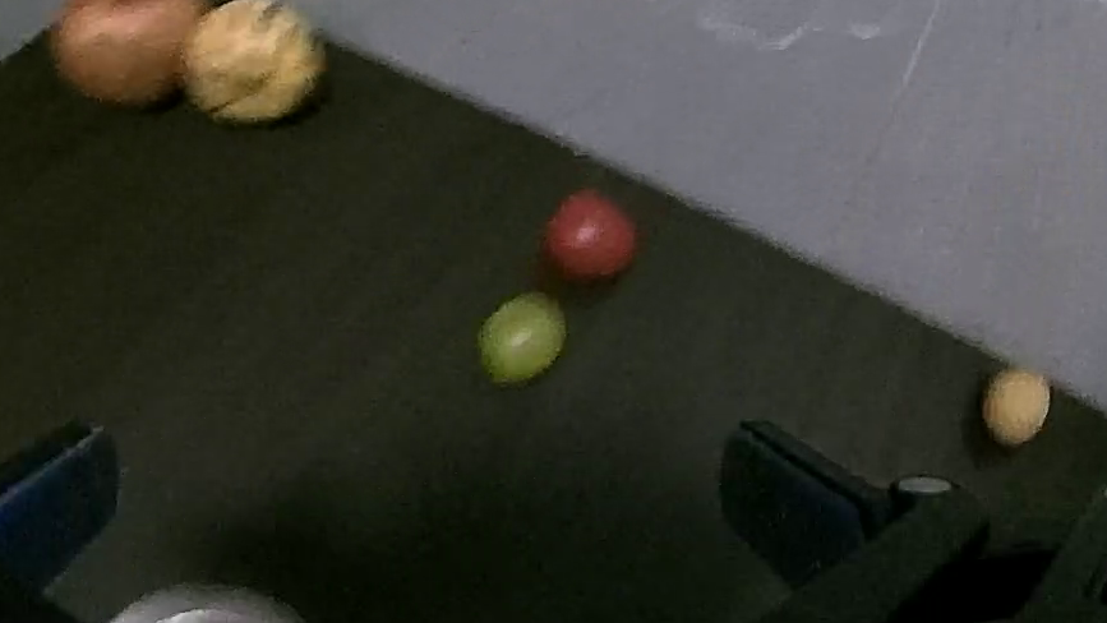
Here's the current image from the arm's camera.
**Can you estimate how wide the red fruit at pixel (590, 240) actually is? No need to be exact.**
about 31mm

